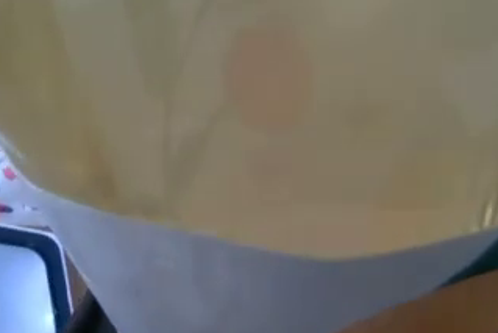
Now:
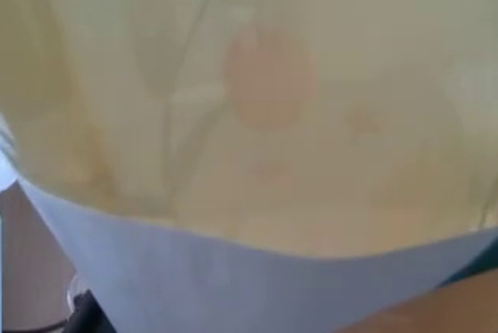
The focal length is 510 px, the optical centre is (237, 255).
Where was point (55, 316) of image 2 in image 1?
hidden
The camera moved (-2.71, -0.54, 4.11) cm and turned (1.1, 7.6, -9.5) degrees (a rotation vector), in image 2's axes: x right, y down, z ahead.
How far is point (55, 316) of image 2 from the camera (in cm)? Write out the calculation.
Same point in image 1: hidden, so can't triangulate
Depth by eye ~ 38.0 cm
